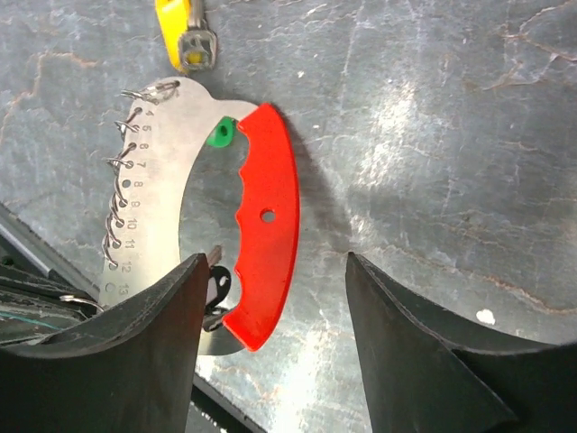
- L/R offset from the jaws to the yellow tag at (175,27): left 55 millimeters
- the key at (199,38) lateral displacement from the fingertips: left 41 millimeters
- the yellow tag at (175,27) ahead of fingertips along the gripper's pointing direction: 135 millimeters
